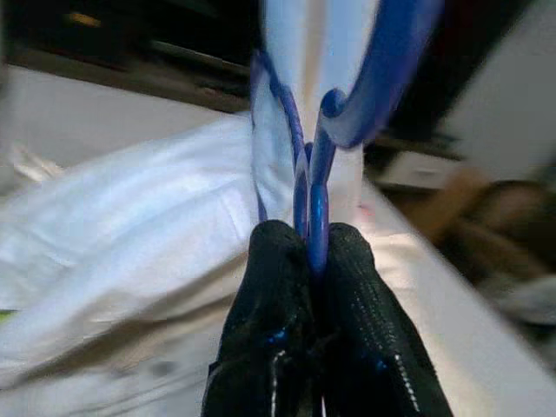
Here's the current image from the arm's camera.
1. Say the depth of the spot at pixel (312,250). I need it in cm. Tell me briefly.
About 7.9cm.
2. Tell me the distance from the viewpoint to the spot at pixel (163,370). I need it in cm. Tell me briefly.
About 19.4cm.
3. In this picture, how far from the camera is the spot at pixel (288,287) (cm)? Tell me briefly.
About 6.5cm.
4. What is the depth value of the spot at pixel (181,321) (cm)? Tell me briefly.
About 21.5cm from the camera.
5. Checking: how far is the spot at pixel (334,322) from my camera right now (cm)? Tell me briefly.
That's 6.5cm.
6. Need depth of the spot at pixel (337,140) from the camera. I need it in cm. Tell me briefly.
I'd estimate 6.4cm.
7. In three-dimensional space, how far apart are the spot at pixel (163,370) and the spot at pixel (288,287) (cm)? Tell me briefly.
Approximately 16.3cm.
8. How far away from the viewer does the spot at pixel (317,221) sit (cm)? Tell me briefly.
Maybe 8.2cm.
